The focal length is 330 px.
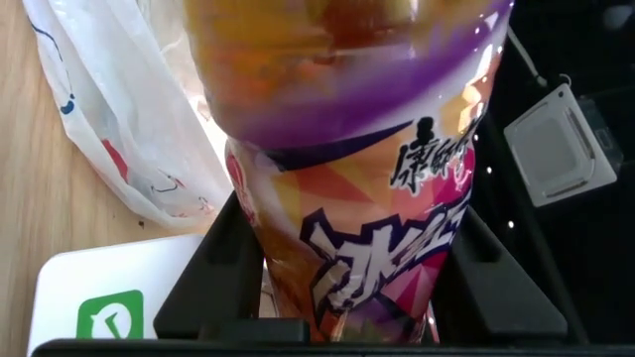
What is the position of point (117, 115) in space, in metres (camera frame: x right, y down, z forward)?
(-0.079, -0.025, 0.131)

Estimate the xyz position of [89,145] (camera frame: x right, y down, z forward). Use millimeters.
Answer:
(-89, -13, 128)

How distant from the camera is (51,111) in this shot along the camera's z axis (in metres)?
0.126

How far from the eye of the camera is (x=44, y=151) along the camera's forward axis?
0.121m

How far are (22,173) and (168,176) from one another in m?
0.058

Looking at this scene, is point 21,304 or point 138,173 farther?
point 138,173

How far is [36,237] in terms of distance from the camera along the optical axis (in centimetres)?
11.0

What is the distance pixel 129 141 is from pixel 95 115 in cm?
1.7

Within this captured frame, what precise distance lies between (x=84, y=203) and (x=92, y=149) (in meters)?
0.025

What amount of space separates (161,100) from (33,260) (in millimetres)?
79

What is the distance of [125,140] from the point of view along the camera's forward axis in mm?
137

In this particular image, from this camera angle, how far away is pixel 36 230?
4.37 inches

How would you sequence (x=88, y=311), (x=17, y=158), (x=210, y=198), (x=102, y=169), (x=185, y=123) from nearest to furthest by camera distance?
1. (x=88, y=311)
2. (x=17, y=158)
3. (x=102, y=169)
4. (x=185, y=123)
5. (x=210, y=198)

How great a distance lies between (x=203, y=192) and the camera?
0.193m

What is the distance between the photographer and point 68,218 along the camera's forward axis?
12.7cm

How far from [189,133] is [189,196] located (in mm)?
36

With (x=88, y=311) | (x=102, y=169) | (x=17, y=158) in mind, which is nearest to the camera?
(x=88, y=311)

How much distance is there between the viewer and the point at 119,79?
129mm

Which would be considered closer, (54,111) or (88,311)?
(88,311)

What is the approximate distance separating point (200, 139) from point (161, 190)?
0.035m

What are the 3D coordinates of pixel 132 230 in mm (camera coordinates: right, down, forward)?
(-95, 27, 170)

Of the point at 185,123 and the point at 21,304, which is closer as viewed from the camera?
the point at 21,304

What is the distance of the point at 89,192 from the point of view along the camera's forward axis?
0.465 ft
